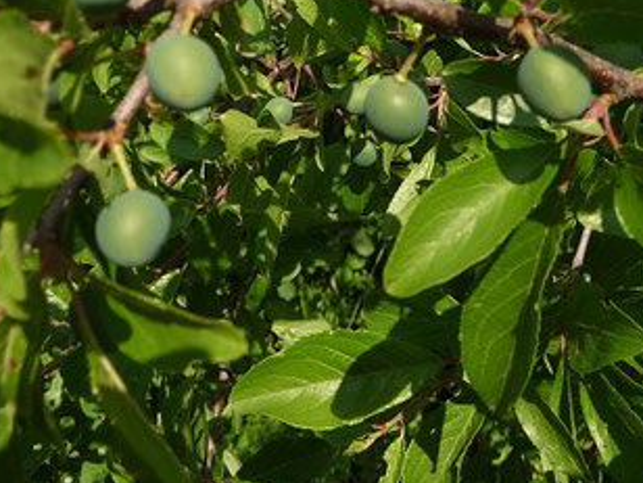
Depth estimate for the green unripe fruit @ (x=134, y=228), please.
A) 0.047 m B) 0.166 m C) 0.088 m D) 0.312 m
B
Would you mind estimating how wide the green unripe fruit @ (x=134, y=228) is? Use m.
0.011 m
